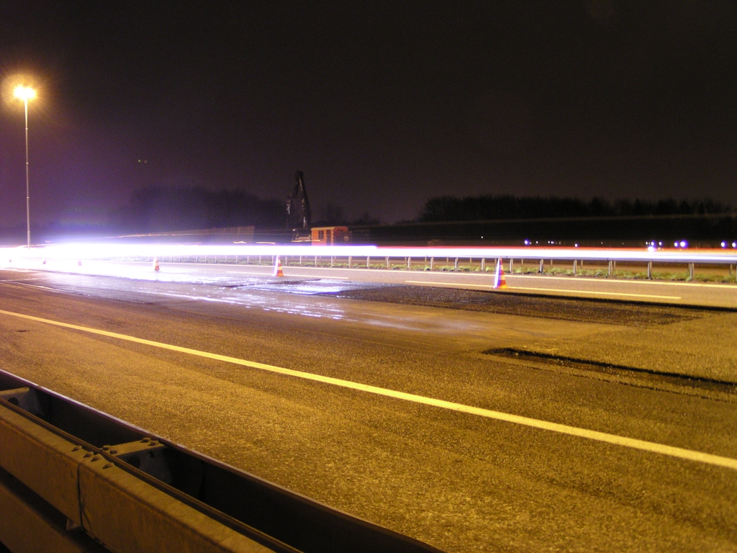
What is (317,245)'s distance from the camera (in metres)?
54.9

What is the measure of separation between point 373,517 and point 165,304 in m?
13.0

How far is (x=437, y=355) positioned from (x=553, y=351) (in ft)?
5.84

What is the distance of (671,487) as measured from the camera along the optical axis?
446 cm

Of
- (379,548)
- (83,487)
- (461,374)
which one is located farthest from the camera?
(461,374)

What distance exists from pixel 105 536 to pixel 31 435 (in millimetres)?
824

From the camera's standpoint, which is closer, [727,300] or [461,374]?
[461,374]

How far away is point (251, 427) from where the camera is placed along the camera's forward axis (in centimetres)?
598

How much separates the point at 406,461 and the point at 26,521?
2698 mm

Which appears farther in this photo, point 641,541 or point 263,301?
point 263,301

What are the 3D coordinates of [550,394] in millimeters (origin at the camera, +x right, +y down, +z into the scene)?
(2041, 1329, 7121)

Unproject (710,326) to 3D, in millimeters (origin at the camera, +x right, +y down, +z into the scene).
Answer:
(6378, 934, 11844)

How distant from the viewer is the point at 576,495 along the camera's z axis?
14.3 ft

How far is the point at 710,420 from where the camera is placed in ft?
20.0

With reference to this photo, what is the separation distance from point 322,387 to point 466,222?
7361 cm

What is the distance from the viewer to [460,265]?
37.7 metres

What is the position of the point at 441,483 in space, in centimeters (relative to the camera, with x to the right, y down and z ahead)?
(53, 149, 458)

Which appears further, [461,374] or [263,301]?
[263,301]

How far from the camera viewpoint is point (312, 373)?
8312 mm

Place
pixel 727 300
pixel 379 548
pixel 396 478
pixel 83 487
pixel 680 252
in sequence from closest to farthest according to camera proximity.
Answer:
pixel 379 548 < pixel 83 487 < pixel 396 478 < pixel 727 300 < pixel 680 252

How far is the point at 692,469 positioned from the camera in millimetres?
4812

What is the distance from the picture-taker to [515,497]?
432 cm

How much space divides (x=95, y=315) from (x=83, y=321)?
872mm
